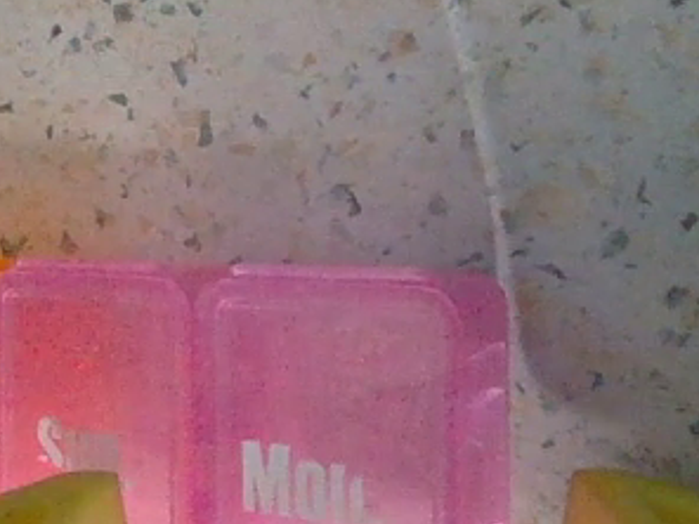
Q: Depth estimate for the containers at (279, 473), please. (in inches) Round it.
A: Roughly 4 inches.
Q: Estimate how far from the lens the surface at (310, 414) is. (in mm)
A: Roughly 92 millimeters.
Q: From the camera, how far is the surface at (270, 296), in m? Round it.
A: Roughly 0.09 meters.
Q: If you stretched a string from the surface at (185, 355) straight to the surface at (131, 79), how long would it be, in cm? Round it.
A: Roughly 4 centimeters.
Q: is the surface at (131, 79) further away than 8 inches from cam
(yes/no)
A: No.
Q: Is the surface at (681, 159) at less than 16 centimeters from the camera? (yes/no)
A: Yes.
